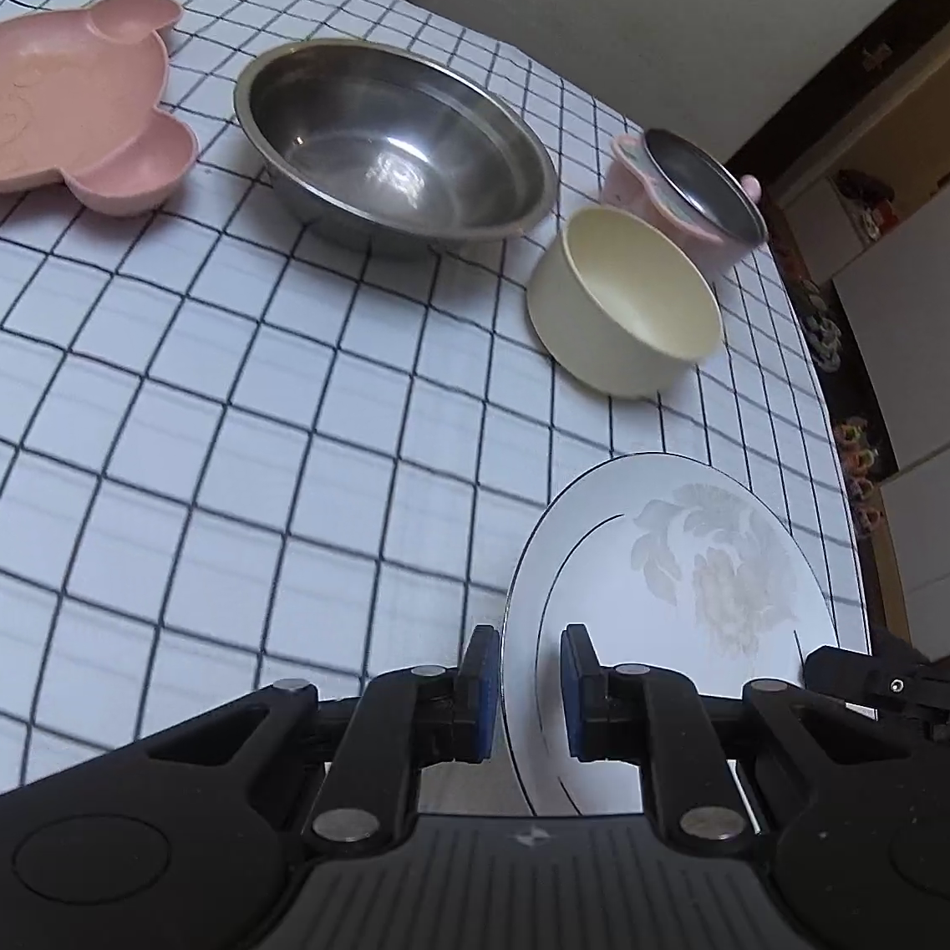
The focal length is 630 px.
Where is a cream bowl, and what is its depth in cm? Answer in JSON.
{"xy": [646, 305], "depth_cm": 39.2}
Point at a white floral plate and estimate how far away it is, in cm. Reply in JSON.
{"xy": [678, 573], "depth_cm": 19.8}
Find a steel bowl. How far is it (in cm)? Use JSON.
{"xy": [381, 147], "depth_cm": 35.4}
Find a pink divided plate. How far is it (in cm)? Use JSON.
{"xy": [103, 71], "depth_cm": 25.0}
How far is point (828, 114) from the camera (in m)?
2.46
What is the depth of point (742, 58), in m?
1.01
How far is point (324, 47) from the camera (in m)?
0.29
